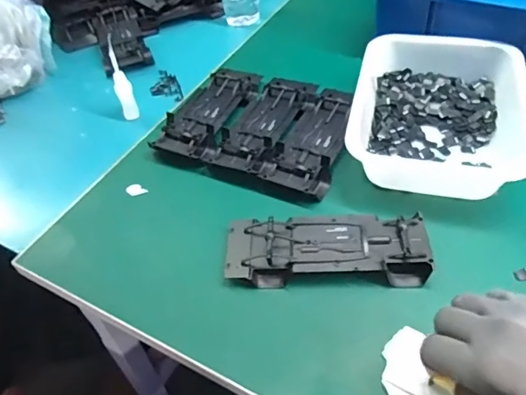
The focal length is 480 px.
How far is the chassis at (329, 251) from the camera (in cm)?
47.9
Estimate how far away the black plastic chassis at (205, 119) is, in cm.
64.3
